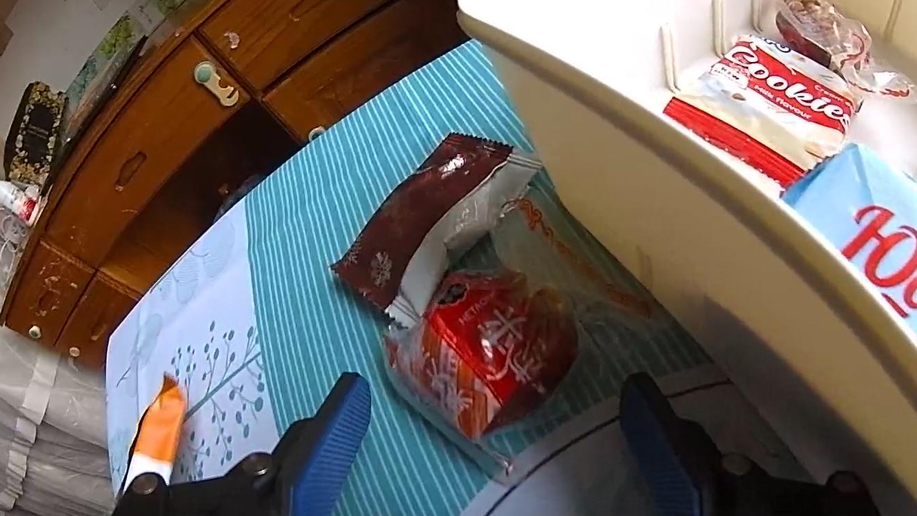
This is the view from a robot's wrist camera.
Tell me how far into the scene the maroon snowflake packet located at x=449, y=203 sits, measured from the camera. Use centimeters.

The depth of the maroon snowflake packet located at x=449, y=203 is 16 centimeters.

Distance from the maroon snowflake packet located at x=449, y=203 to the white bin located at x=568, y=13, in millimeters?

The Euclidean distance from the white bin located at x=568, y=13 to the maroon snowflake packet located at x=449, y=203 measures 81 millimeters.

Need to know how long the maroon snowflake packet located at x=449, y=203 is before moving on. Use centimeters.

The longest measurement of the maroon snowflake packet located at x=449, y=203 is around 8 centimeters.

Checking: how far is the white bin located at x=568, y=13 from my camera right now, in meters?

The camera is separated from the white bin located at x=568, y=13 by 0.11 meters.

